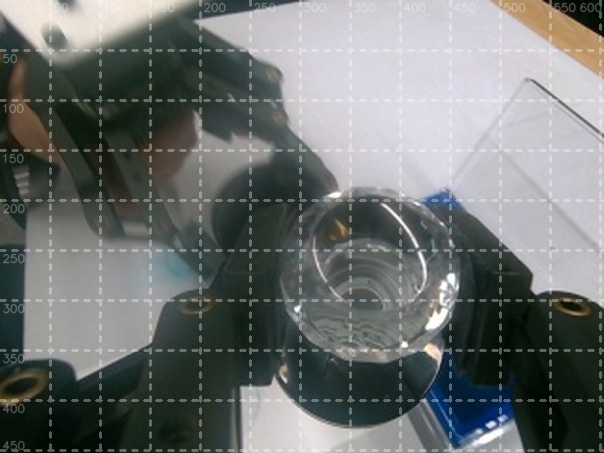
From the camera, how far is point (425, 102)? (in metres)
0.352 meters
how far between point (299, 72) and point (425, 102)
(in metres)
0.121 meters
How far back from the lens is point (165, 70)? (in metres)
0.182 meters
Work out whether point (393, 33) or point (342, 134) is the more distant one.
point (393, 33)
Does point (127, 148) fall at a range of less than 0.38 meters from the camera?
yes
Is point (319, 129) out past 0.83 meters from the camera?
no
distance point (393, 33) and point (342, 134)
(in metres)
0.174 meters
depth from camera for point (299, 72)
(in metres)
0.385 meters
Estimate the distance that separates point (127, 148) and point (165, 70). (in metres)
0.038 meters
